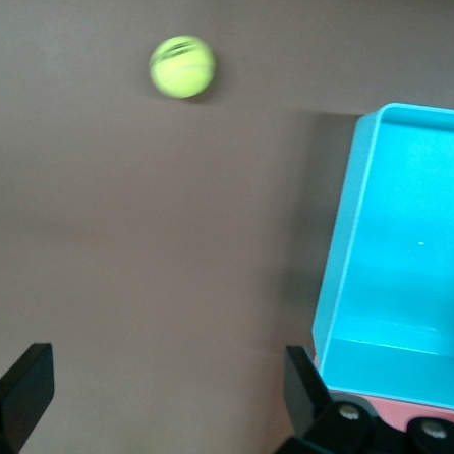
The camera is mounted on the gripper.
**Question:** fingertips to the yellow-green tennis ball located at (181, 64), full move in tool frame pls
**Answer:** left by 0.006 m / up by 0.190 m / forward by 0.296 m

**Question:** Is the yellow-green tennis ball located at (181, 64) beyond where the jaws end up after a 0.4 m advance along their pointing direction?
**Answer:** no

